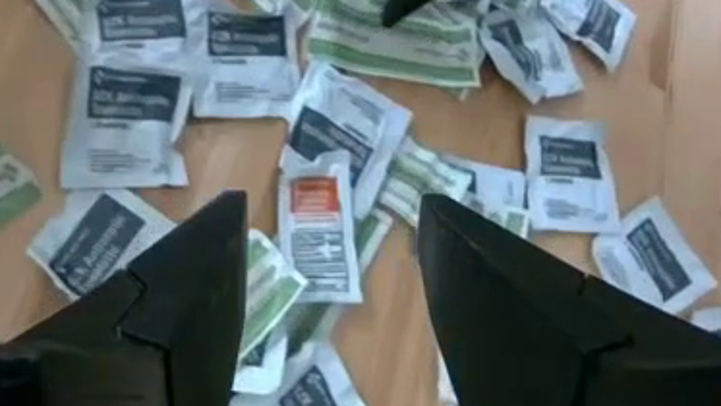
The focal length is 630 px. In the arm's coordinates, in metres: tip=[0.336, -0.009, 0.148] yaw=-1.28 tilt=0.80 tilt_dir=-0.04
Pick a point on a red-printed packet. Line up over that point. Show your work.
Red-printed packet: at (317, 219)
Spot straight below the gripper: (189, 314)
Gap right in the image ≈ 0.049 m
Gap up in the image ≈ 0.039 m
Image right, in the arm's axes = (cos(yaw), sin(yaw)) = (cos(-1.28), sin(-1.28)) = (0.287, -0.958)
Image up, in the arm's axes = (-sin(yaw), cos(yaw)) = (0.958, 0.287)
Move = gap right * image right + gap up * image up = 0.049 * (0.287, -0.958) + 0.039 * (0.958, 0.287) = (0.051, -0.036) m
New position = tip + move = (0.336, -0.009) + (0.051, -0.036) = (0.387, -0.045) m
Length of the move = sqrt(0.051^2 + (-0.036)^2) = 0.062 m
Already lined up (within 0.02 m)? 0.062 >= 0.02, so no
